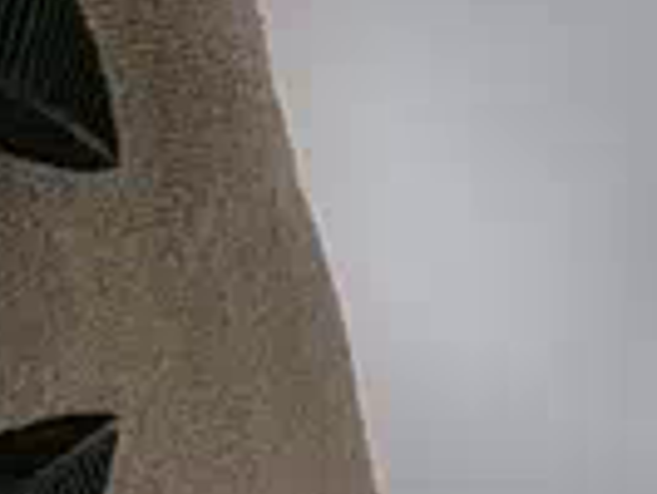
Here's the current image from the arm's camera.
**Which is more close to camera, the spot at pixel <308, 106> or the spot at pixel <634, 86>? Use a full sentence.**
When the spot at pixel <308, 106> and the spot at pixel <634, 86> are compared by distance to the camera, the closer is the spot at pixel <308, 106>.

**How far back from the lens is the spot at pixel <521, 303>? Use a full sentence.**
In camera coordinates, the spot at pixel <521, 303> has a depth of 34.3cm.

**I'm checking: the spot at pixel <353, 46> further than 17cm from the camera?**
Yes.

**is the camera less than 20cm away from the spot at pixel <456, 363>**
No.

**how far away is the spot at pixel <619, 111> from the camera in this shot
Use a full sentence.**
From the lens, the spot at pixel <619, 111> is about 33.9cm away.

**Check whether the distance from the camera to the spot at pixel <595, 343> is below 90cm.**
Yes.

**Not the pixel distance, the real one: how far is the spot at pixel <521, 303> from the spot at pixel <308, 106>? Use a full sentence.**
The distance from the spot at pixel <521, 303> to the spot at pixel <308, 106> is 11.8cm.

